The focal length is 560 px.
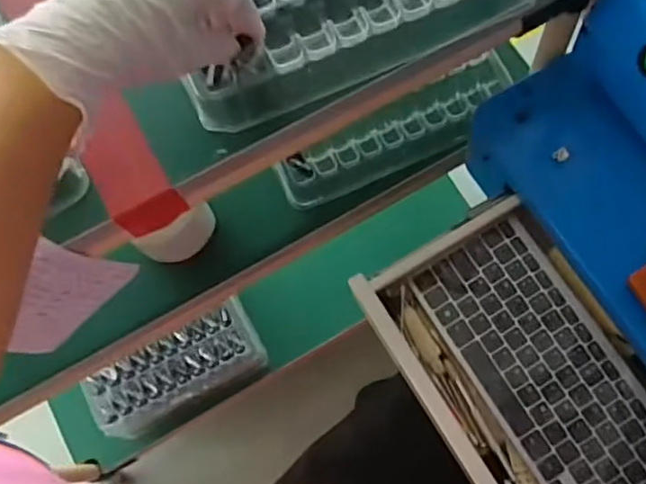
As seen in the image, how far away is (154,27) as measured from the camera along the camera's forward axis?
32.0 centimetres

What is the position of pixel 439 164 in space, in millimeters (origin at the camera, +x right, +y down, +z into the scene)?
(123, -78, 589)

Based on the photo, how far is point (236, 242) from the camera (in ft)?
1.958

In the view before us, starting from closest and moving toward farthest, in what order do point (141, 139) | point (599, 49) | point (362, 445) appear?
point (141, 139)
point (599, 49)
point (362, 445)

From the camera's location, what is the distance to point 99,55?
30.2 centimetres

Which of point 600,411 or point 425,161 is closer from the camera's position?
point 600,411

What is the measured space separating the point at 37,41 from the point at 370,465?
0.399 meters

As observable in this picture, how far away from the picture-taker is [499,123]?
51.2 cm

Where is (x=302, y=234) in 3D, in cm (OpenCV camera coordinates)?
(-1.8, -0.5, 59.0)

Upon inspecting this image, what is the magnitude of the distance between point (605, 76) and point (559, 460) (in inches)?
12.65

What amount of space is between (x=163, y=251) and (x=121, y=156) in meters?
0.170

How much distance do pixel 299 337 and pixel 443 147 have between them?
47.1cm

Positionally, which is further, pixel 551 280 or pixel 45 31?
pixel 551 280

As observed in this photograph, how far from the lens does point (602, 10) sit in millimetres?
454

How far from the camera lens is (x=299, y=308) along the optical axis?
0.934 meters

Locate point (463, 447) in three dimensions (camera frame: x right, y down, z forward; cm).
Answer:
(11.3, 16.5, 42.4)

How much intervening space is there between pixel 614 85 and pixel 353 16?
0.221 metres

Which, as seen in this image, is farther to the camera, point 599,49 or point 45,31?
point 599,49

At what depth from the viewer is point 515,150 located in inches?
20.00

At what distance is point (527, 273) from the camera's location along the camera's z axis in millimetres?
490

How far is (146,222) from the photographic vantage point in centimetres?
42.4

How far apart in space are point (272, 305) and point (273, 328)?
41 mm

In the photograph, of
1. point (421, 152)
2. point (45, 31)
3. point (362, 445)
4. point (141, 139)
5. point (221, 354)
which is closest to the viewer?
point (45, 31)
